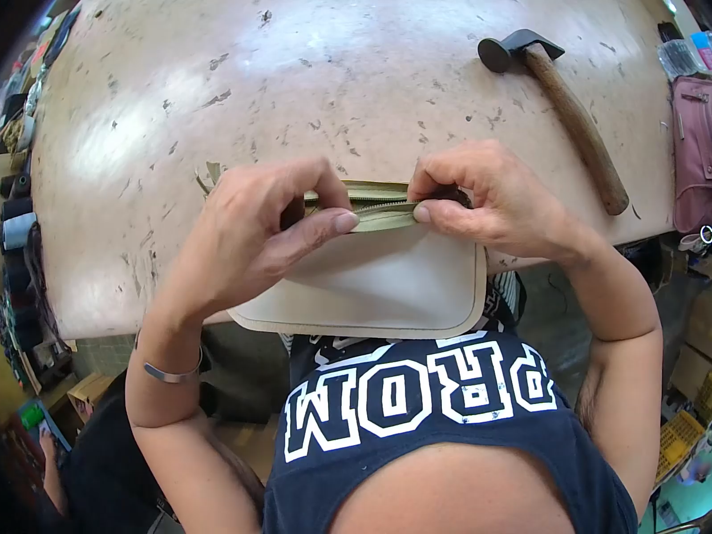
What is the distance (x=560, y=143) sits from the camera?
0.588 ft

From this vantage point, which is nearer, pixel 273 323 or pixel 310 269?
pixel 310 269

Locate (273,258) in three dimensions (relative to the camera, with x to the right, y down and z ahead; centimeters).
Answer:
(-3.9, -0.4, 12.6)

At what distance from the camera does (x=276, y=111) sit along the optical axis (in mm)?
197

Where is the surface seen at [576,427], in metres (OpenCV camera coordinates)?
(0.169, 0.126, 0.132)

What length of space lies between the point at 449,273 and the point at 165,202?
0.271m

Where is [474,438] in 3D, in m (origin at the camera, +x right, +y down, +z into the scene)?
(0.075, 0.113, 0.141)

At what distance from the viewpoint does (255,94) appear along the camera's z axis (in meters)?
0.194

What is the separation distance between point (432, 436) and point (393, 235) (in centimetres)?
13.9

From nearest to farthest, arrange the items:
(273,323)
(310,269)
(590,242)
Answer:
1. (590,242)
2. (310,269)
3. (273,323)

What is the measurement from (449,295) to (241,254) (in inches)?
5.99

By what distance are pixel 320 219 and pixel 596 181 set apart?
0.836ft

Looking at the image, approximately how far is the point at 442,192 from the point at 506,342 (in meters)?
0.131

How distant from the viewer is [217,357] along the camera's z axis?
1029mm

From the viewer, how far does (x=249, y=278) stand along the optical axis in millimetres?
125

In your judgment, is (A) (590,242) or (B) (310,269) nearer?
(A) (590,242)

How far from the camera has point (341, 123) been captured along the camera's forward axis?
0.196 metres

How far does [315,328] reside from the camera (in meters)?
0.233

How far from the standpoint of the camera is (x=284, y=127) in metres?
0.200

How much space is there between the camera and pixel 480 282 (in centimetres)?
19.1

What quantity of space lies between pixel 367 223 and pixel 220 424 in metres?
1.482

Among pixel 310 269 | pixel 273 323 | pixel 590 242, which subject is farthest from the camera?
pixel 273 323
